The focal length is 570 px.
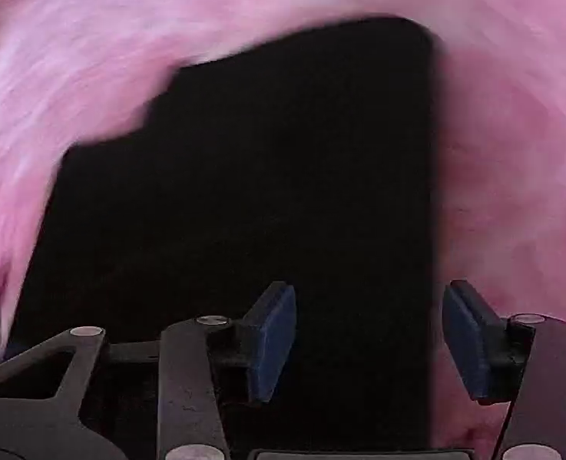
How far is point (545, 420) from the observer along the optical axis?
0.065 meters

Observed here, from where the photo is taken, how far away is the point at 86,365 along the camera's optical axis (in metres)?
0.083

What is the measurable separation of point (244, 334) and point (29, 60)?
0.623 m

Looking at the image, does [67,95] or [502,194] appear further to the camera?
[67,95]

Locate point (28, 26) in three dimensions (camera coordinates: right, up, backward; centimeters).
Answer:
(-34.8, 25.7, -68.2)

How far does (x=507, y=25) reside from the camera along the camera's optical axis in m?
0.282

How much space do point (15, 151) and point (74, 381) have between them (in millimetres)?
483

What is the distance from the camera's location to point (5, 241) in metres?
0.418

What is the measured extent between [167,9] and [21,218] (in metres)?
0.231

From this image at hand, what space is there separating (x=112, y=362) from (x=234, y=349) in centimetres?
2.2

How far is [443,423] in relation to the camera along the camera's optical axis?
0.570 ft

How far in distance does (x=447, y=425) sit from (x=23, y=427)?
0.467ft

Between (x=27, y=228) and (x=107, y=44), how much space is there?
0.695 ft

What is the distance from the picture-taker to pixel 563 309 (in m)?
0.194

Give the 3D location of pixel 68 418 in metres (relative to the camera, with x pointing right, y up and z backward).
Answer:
(-0.028, -0.025, -0.069)

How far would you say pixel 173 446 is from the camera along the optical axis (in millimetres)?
66

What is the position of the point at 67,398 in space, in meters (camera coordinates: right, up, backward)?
(-0.030, -0.024, -0.074)

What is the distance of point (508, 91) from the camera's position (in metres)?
0.257

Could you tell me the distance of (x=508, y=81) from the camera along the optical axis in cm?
26.0
